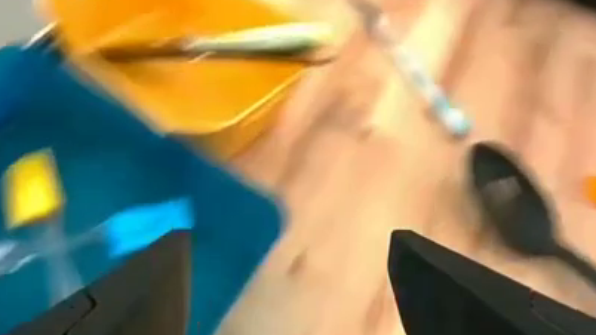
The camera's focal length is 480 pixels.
Question: Need to know: does aligning with the black utensil near 509,197 require a leftward move of the jaws?
Answer: no

Question: Determine if the end effector, advanced 22 centimetres along its pointing direction, would still be short of the black utensil near 509,197.
Answer: yes

